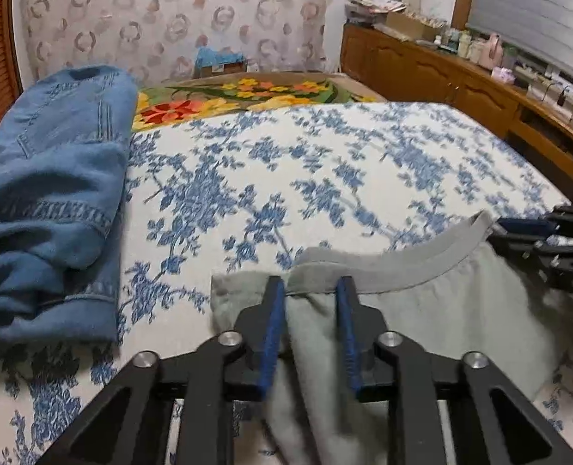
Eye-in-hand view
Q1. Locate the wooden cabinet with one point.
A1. (471,90)

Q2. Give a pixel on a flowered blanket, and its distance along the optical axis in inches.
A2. (243,94), 42.6 in

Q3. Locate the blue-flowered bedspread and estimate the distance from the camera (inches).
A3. (295,183), 9.5 in

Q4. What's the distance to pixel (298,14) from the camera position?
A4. 63.1 in

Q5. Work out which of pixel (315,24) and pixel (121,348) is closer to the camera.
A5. Pixel (121,348)

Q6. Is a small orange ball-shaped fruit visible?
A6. No

